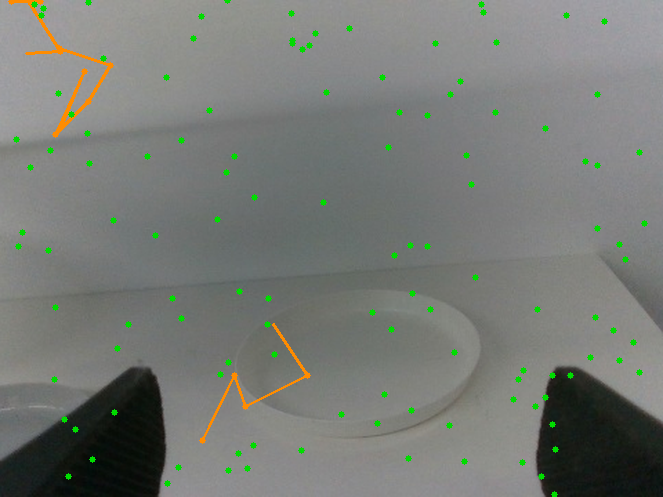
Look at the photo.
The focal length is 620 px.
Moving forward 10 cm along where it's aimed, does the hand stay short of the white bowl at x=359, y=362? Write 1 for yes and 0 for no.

1

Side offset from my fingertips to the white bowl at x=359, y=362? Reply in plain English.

Compared with the fingertips, the white bowl at x=359, y=362 sits off to the side by 2.6 cm to the right.

